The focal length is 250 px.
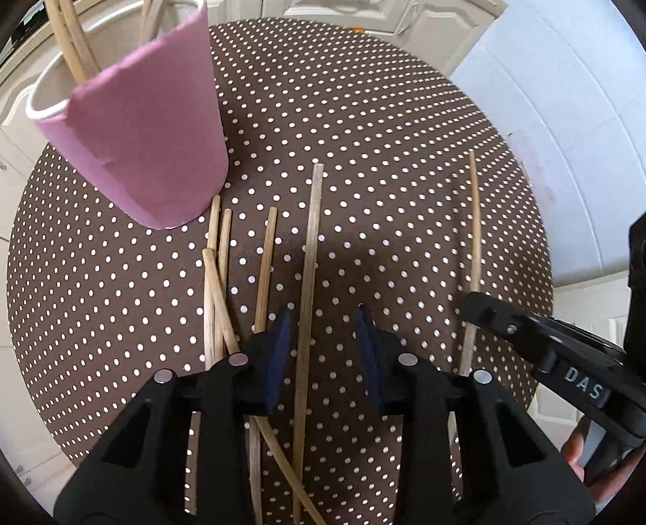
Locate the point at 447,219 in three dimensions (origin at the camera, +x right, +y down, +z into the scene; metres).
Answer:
(0.092, -0.031, 0.169)

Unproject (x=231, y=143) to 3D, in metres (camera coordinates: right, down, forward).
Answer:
(-0.060, -0.077, 0.144)

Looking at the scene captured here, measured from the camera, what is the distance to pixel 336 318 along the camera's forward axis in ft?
0.45

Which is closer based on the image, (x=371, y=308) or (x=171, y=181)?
(x=171, y=181)

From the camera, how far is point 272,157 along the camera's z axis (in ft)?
0.48

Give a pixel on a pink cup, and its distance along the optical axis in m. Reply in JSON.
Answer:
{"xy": [149, 139], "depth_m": 0.066}

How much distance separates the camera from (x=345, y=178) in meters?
0.15

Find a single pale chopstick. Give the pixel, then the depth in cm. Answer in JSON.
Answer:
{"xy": [474, 250], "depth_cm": 15.4}

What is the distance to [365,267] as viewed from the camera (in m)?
0.15

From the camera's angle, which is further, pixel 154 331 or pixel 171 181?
pixel 154 331

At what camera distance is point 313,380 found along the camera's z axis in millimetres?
129

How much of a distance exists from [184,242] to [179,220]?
0.01 m

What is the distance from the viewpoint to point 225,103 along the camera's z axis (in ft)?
0.49

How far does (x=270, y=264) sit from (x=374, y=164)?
9.8 centimetres

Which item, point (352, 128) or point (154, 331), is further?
point (352, 128)

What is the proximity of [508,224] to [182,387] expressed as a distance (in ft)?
0.85

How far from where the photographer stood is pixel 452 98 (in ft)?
0.68

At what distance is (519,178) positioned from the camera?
0.21 meters

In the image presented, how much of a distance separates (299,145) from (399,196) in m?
0.07
